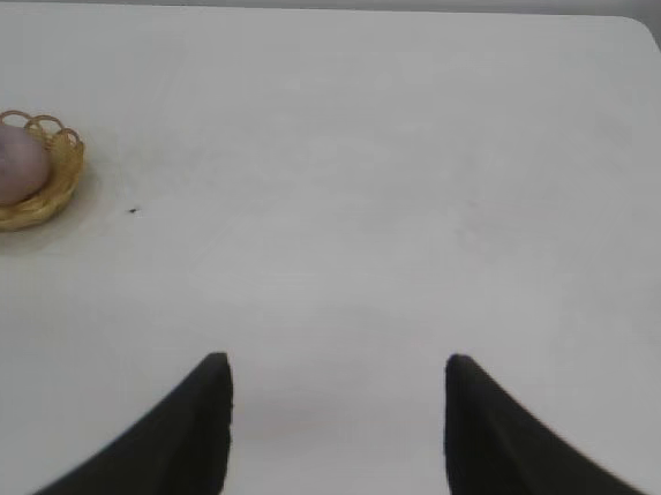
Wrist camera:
Is the point at (x=486, y=462) less than 4 cm from the camera? Reply YES or NO. NO
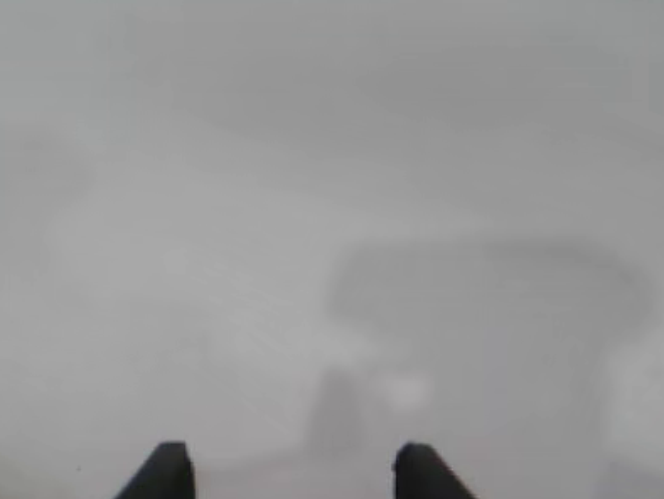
Is the point at (x=152, y=198) less than 16 cm from the camera? Reply YES or NO. NO
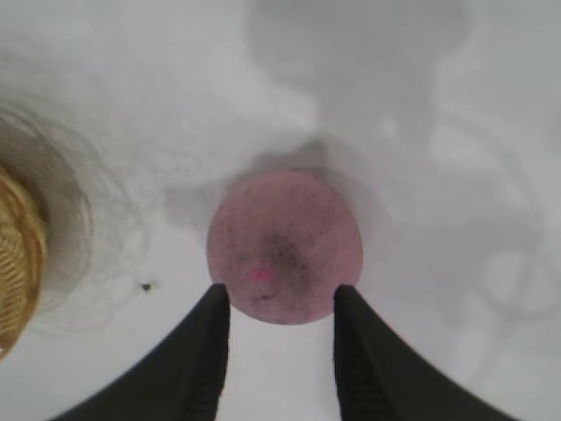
Is the point at (x=233, y=352) less than 10 cm from the camera? Reply YES or NO. NO
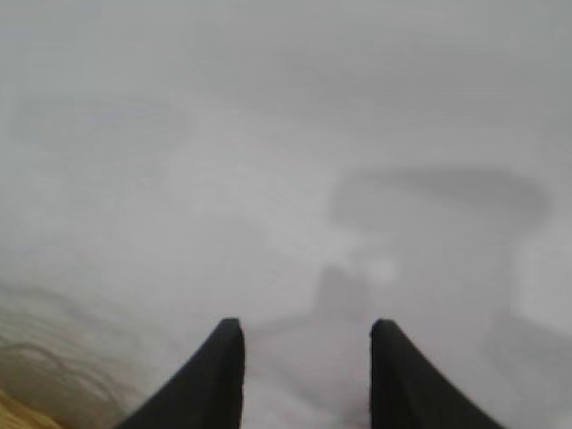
Is the point at (x=64, y=180) less than 10 cm from the camera? Reply YES or NO. NO
